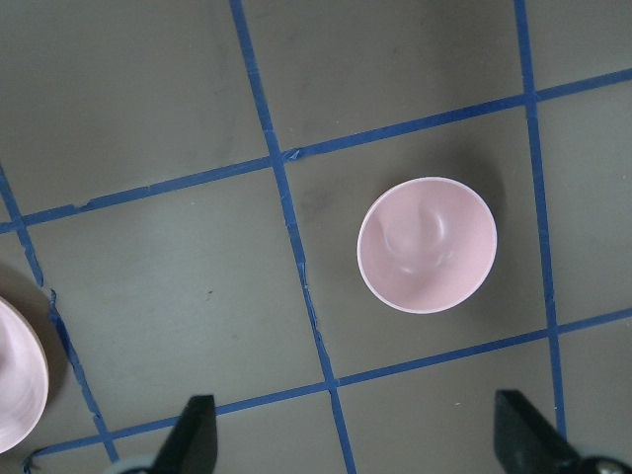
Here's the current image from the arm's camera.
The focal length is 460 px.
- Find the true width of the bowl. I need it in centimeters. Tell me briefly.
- 11.8 cm, roughly.
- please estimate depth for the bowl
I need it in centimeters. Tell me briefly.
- It's 43.8 cm away.
